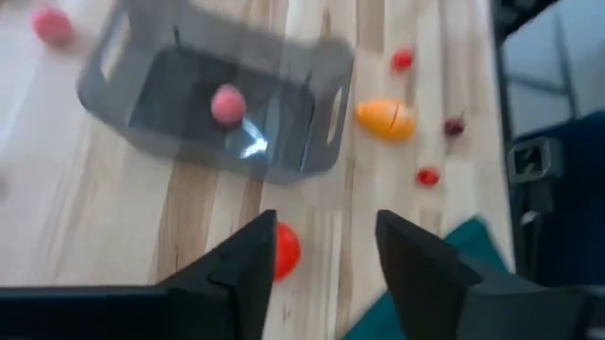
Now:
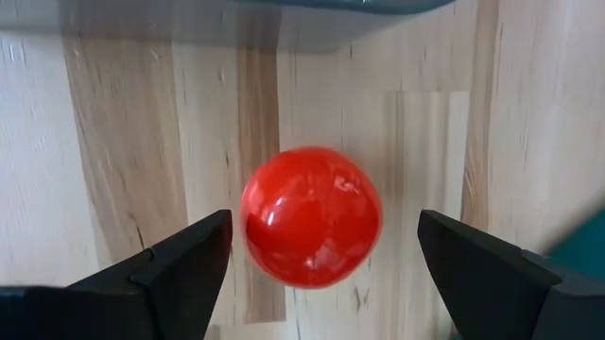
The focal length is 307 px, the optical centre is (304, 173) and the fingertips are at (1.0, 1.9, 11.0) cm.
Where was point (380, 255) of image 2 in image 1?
[298, 290]
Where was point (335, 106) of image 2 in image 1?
[285, 208]
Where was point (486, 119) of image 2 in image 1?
[349, 226]
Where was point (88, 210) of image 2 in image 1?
[154, 242]
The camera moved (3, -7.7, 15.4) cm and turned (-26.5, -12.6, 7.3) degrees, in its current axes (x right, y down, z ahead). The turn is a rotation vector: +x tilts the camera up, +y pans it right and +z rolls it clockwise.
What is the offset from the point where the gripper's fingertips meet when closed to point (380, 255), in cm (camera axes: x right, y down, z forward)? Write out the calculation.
Match in image 1: (298, 290)
Lens distortion: small
Without the rotation = (298, 290) rotated by (26.5, 12.6, -7.3) degrees = (371, 139)
Shift in y = 139 - 255 = -116 px
Pixels from centre = 139 - 173 = -34 px
Depth = (focal length · move down - pixels from centre · move ahead) / shift = (307 · (-7.7) - (-34) · 15.4) / (-116) = (-2363.9 - (-523.6)) / (-116) = -1840.3 / (-116) = 15.9 cm
Right of the camera = (x - centre x) · depth / focal length = (380 - 304) · 15.9 / 307 = 3.9 cm
Down from the camera = (y - centre y) · depth / focal length = (255 - 173) · 15.9 / 307 = 4.2 cm
Offset = (right, down, depth) - fingertips = (3.9, 4.2, 15.9) - (1.0, 1.9, 11.0) = (2.9, 2.3, 4.9) cm
If I closed now, would that point be between the fingertips? no
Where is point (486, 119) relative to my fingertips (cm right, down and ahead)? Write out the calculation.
Match in image 1: (349, 226)
Lens distortion: small
Without the rotation = (349, 226) rotated by (26.5, 12.6, -7.3) degrees = (423, 68)
Shift in x = 423 - 486 = -63 px
Pixels from centre = 423 - 304 = 119 px
Depth = (focal length · move right - pixels from centre · move ahead) / shift = (307 · 3 - 119 · 15.4) / (-63) = (921 - 1832.6) / (-63) = -911.6 / (-63) = 14.5 cm
Right of the camera = (x - centre x) · depth / focal length = (486 - 304) · 14.5 / 307 = 8.6 cm
Down from the camera = (y - centre y) · depth / focal length = (119 - 173) · 14.5 / 307 = -2.6 cm
Offset = (right, down, depth) - fingertips = (8.6, -2.6, 14.5) - (1.0, 1.9, 11.0) = (7.6, -4.5, 3.5) cm
If I closed now, would that point be between the fingertips? no
